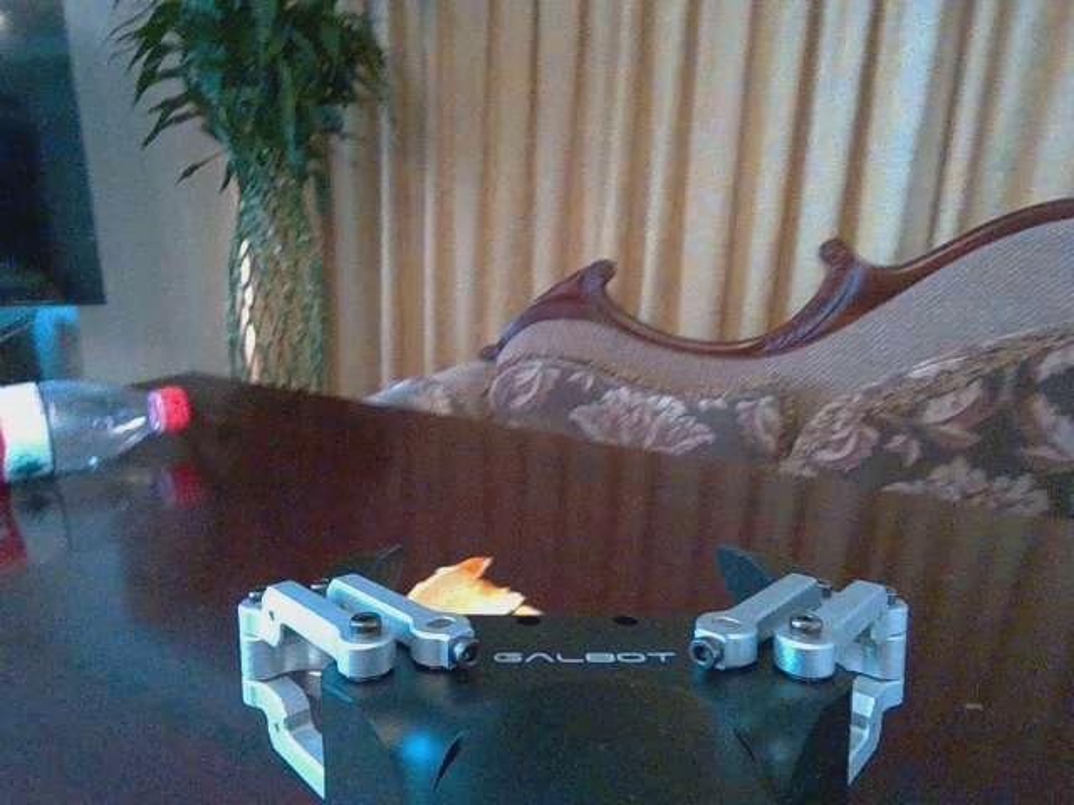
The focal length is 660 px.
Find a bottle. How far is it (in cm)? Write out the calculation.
Pixel: (61, 426)
Opposite edges: (90, 382), (97, 462)
Apparent size = √((97 − 90)² + (462 − 382)²) = 80 px
Physical size ≈ 5.6 cm
Distance = focal length × physical size ÷ apparent size = 660 × 5.6 ÷ 80 = 46.2 cm
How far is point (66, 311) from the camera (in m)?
2.239
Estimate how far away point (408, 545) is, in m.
0.367
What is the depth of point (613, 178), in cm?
215.3
